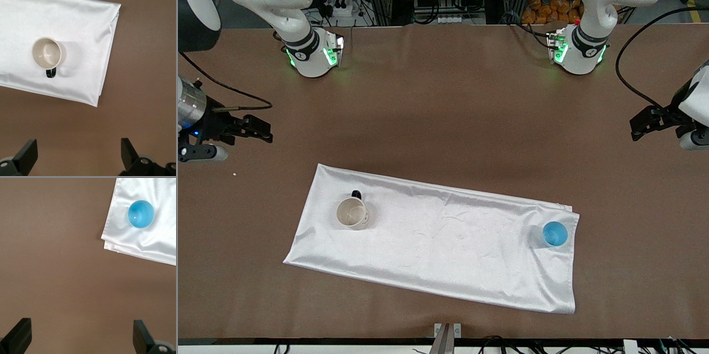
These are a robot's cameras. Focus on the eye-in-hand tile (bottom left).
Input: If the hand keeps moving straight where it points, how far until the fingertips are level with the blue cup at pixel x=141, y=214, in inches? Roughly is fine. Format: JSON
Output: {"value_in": 14}
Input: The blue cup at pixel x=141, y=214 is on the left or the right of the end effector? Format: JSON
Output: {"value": "right"}
